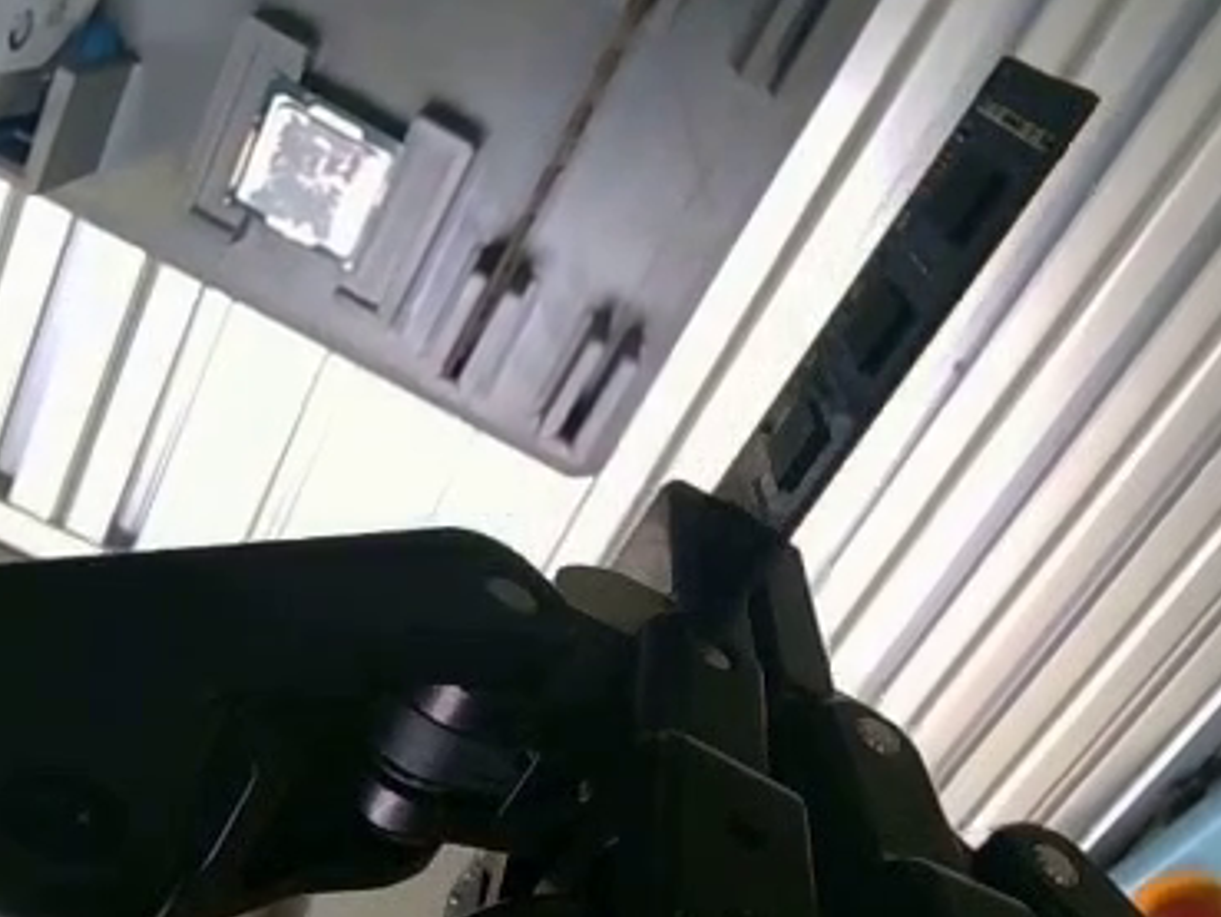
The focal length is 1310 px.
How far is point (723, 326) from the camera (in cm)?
37.7
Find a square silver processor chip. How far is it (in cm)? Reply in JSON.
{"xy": [316, 173], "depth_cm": 34.0}
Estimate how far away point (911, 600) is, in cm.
41.9
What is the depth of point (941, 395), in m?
0.386
